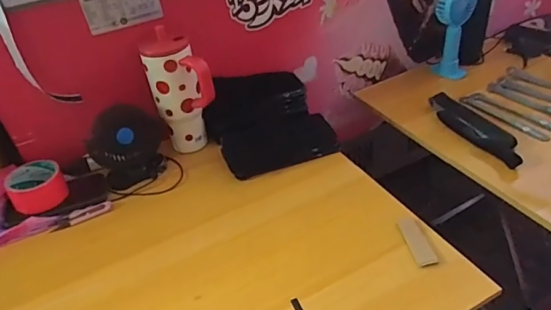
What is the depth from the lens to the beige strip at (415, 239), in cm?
60.8
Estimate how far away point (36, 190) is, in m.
0.721
